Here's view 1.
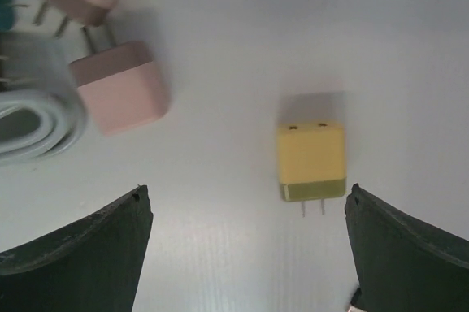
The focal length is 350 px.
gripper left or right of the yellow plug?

left

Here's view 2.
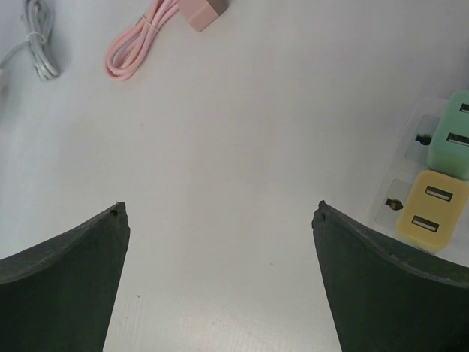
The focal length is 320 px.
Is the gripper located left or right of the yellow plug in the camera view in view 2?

left

